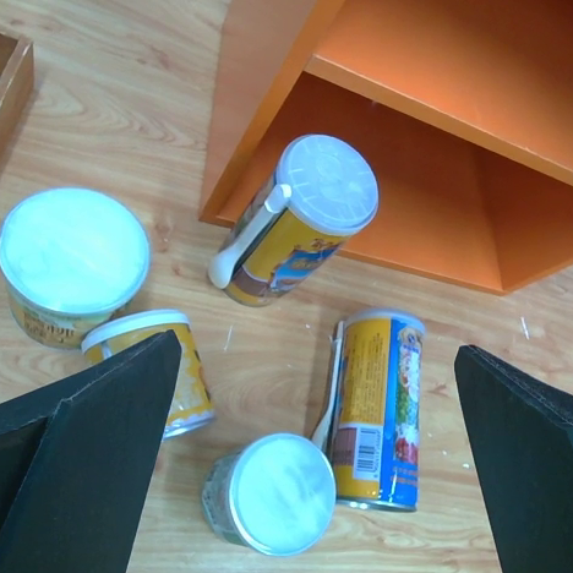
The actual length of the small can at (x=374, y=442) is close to 143 millimeters.
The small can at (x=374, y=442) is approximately 61 millimeters in width.
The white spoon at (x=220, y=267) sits 346 millimeters from the camera.
